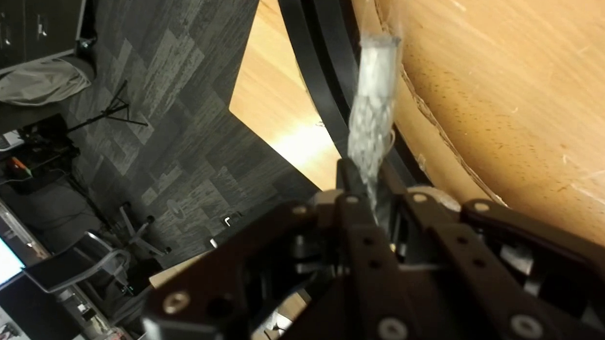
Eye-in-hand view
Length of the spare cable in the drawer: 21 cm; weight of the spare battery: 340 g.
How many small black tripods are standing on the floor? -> Just one.
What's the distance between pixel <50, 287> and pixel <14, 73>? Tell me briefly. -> As the crow flies, pixel <50, 287> to pixel <14, 73> is 1.68 m.
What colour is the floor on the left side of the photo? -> The floor is dark grey.
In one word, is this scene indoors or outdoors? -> Indoors
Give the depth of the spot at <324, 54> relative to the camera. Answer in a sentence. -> The camera sees the spot at <324, 54> at a depth of 0.33 m.
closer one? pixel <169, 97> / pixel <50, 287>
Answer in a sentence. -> For pixel <169, 97> versus pixel <50, 287>, closer to the camera is pixel <169, 97>.
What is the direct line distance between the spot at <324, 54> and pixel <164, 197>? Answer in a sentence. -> The distance of the spot at <324, 54> from pixel <164, 197> is about 2.93 m.
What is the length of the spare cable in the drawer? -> The spare cable in the drawer is 21 cm long.
